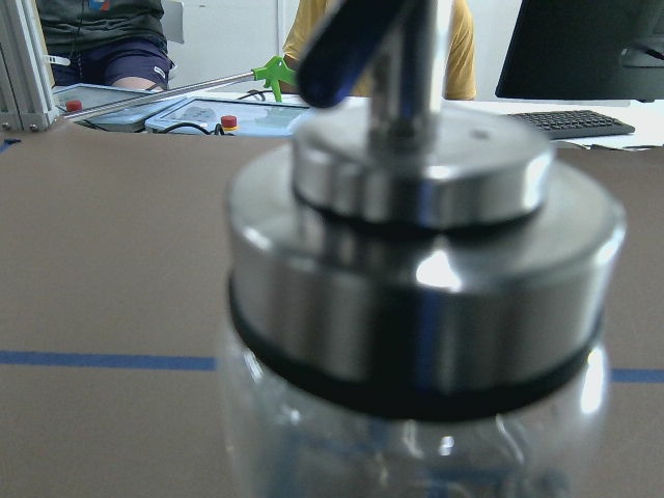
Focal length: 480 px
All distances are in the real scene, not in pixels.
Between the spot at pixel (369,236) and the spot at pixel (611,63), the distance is 619 mm.
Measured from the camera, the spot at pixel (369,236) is 281 mm away.
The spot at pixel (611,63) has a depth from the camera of 693 mm.
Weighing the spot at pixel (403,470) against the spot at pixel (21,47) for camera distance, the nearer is the spot at pixel (403,470).
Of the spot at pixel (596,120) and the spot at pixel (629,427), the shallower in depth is the spot at pixel (629,427).
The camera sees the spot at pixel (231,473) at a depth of 209 mm.
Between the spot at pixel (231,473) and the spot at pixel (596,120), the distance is 1097 mm.
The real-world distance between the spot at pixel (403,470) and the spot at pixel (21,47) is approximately 587 mm.
